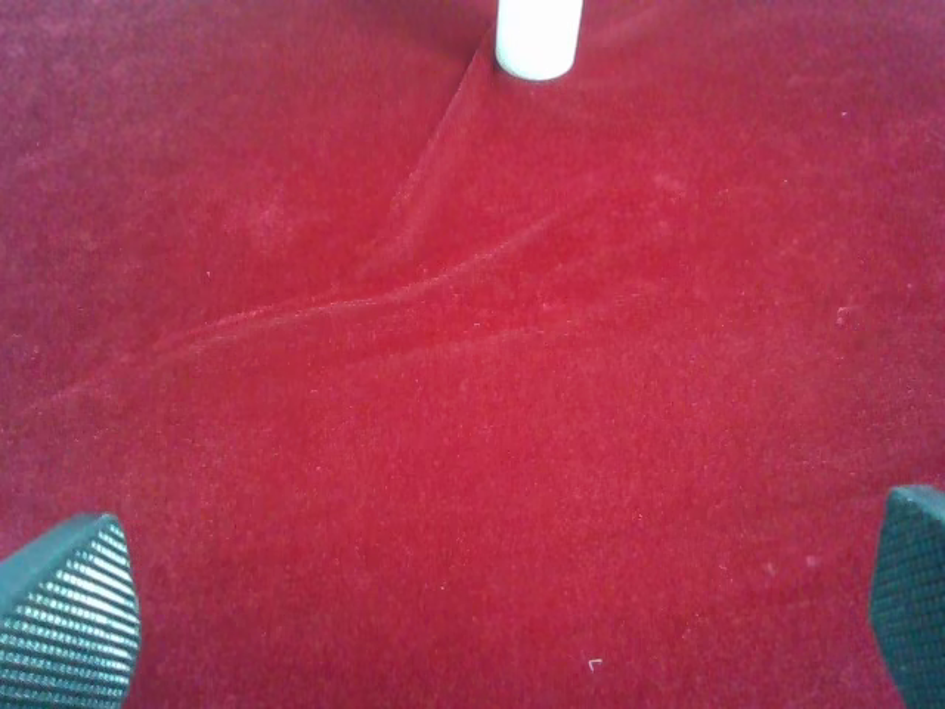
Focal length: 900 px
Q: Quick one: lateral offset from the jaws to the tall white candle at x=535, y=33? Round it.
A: Right by 4 centimeters
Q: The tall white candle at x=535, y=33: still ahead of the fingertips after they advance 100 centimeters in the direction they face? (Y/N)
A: N
